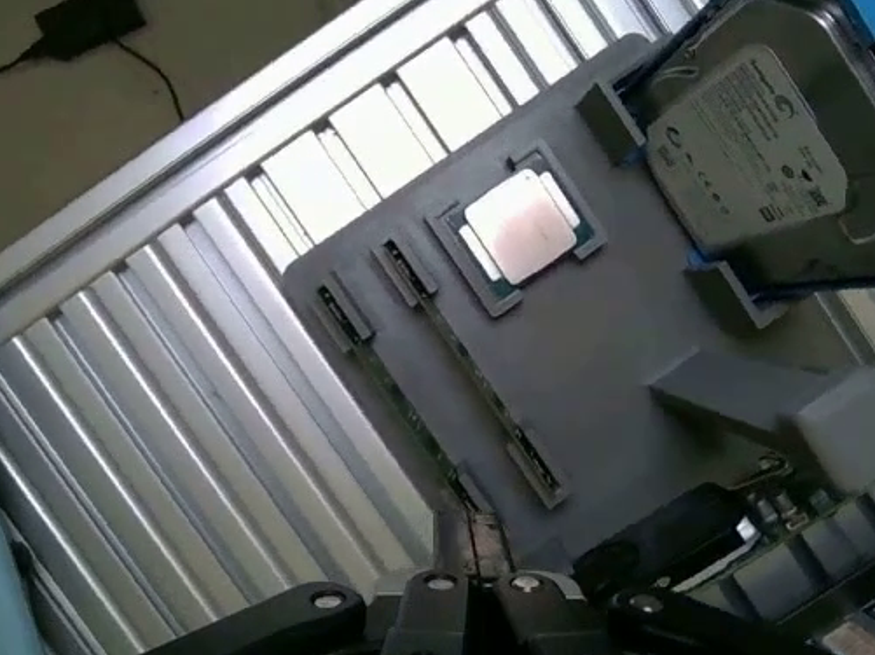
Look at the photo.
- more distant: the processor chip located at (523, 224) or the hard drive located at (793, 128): The processor chip.
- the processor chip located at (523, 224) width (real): 49 mm.
